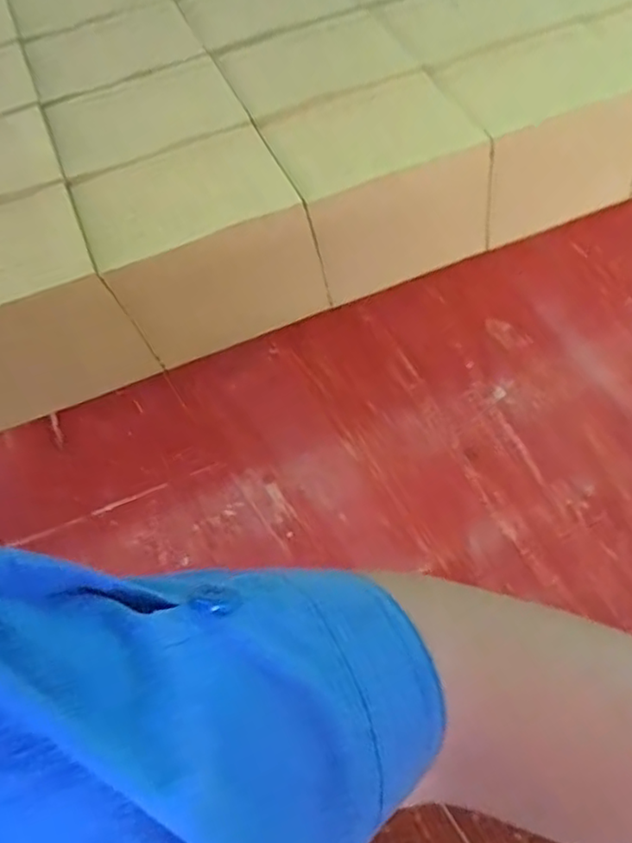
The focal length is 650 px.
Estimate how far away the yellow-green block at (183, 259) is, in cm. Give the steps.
Edge pixels: (105, 282), (304, 209)
True span ~ 18.4 cm
Span in the image = sqrt((304 - 105)**2 + (282 - 209)**2) = 212 px
Distance from the camera = focal length * true span / span in the image = 650 * 18.4 / 212 = 56.4 cm
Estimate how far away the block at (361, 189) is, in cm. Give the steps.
Edge pixels: (308, 213), (488, 140)
True span ~ 17.8 cm
Span in the image = sqrt((488 - 308)**2 + (213 - 140)**2) = 194 px
Distance from the camera = focal length * true span / span in the image = 650 * 17.8 / 194 = 59.6 cm
